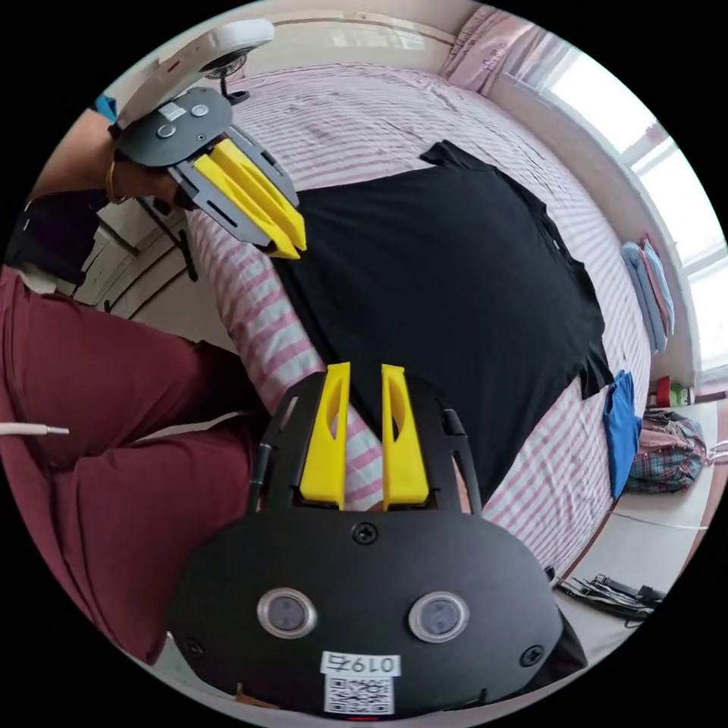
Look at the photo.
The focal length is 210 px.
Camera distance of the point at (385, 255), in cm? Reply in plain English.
Its depth is about 26.9 centimetres.

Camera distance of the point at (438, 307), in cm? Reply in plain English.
Its depth is about 27.2 centimetres.

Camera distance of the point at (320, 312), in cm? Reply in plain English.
Its depth is about 24.3 centimetres.

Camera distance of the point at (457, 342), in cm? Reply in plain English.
Its depth is about 27.0 centimetres.

